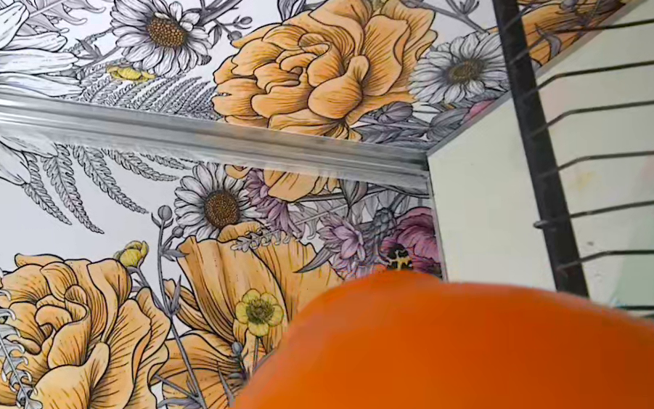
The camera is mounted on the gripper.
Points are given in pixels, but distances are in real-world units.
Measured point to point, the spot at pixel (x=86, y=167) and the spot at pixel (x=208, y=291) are 9.1 inches apart.
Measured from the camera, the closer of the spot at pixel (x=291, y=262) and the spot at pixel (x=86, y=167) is the spot at pixel (x=86, y=167).
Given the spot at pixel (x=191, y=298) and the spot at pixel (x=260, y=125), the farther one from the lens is the spot at pixel (x=260, y=125).
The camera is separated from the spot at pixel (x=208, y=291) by 25.0 inches.
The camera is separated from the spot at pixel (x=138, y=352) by 22.2 inches.
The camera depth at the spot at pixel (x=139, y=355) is 22.2 inches.
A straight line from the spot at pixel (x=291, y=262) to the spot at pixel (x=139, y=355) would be 9.7 inches long.
